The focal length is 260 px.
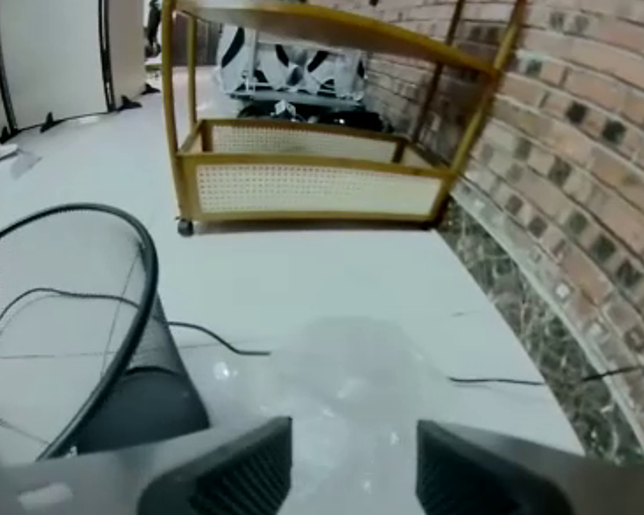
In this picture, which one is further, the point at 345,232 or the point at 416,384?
the point at 345,232

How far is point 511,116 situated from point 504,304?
1.437 ft

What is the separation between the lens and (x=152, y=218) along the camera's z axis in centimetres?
62.1

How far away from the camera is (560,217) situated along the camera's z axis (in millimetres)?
405

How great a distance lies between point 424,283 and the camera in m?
0.569

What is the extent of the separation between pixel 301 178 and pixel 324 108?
2.902 ft

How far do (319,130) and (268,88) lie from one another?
2.031ft

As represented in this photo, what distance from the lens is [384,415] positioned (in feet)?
1.101

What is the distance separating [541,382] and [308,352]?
0.471 metres

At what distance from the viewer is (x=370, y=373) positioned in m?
0.386

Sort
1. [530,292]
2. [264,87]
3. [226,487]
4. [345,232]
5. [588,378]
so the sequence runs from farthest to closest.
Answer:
1. [264,87]
2. [345,232]
3. [530,292]
4. [588,378]
5. [226,487]

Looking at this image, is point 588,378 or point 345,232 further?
point 345,232

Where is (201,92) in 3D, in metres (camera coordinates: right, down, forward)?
(-0.991, -1.366, 1.981)

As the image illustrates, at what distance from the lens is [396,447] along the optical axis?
0.300 metres

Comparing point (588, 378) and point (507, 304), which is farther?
point (507, 304)

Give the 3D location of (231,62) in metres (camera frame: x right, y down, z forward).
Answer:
(-0.405, -0.862, 1.044)

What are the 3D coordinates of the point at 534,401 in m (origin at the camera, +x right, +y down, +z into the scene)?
(0.395, 0.260, 0.360)

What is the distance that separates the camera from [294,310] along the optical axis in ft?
1.526

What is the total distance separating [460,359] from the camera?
0.424 meters

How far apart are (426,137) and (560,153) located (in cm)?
47.3

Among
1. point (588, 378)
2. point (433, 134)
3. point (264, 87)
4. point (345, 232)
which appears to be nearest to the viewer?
point (588, 378)

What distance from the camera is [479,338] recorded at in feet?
1.535

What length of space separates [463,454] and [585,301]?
0.528 metres
